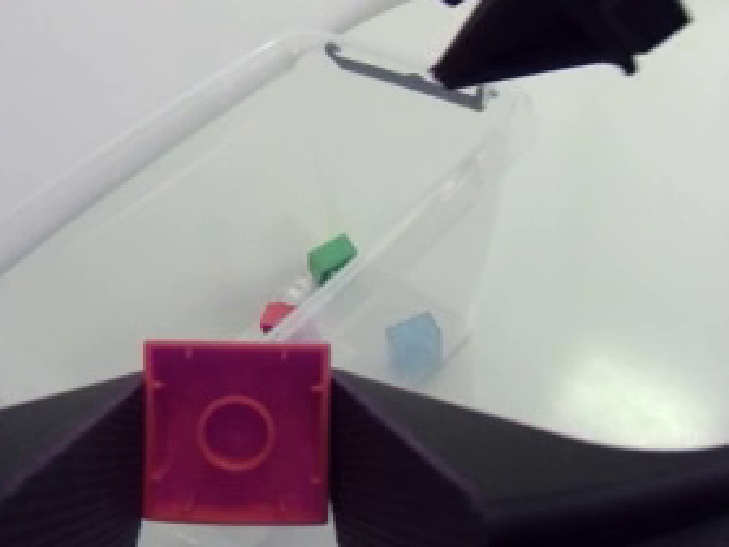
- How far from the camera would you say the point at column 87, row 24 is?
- 48.6 centimetres.
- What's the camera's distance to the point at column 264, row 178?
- 39.2 centimetres.
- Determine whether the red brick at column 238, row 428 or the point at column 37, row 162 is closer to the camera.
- The red brick at column 238, row 428.
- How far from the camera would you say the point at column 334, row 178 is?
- 43.5 centimetres.
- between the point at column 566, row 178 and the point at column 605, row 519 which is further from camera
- The point at column 566, row 178.
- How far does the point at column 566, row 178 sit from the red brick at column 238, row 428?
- 46.2 centimetres.
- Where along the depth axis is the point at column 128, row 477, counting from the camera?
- 8.1 centimetres.
